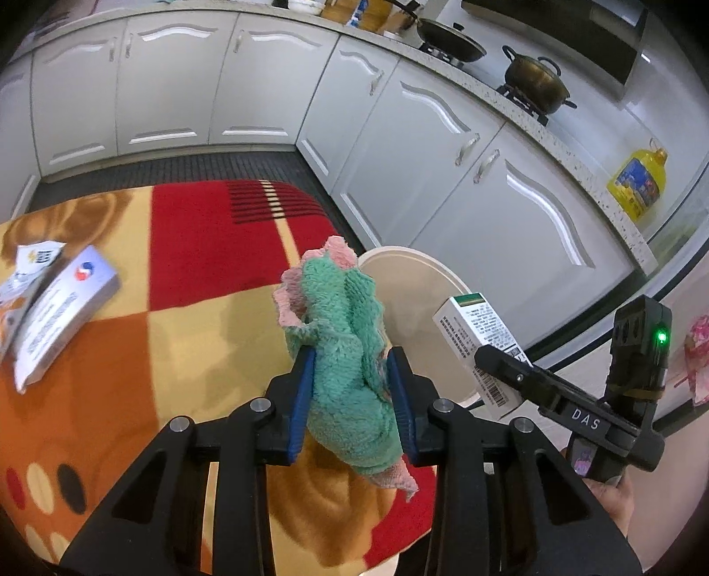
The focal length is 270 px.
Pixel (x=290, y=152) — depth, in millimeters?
1315

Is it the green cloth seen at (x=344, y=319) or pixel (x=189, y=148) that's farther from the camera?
pixel (x=189, y=148)

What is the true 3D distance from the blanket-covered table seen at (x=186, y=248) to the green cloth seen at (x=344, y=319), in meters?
0.171

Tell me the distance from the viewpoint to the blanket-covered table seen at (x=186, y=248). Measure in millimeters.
205

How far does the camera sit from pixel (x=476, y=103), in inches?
20.6

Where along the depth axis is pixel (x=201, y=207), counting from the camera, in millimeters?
237

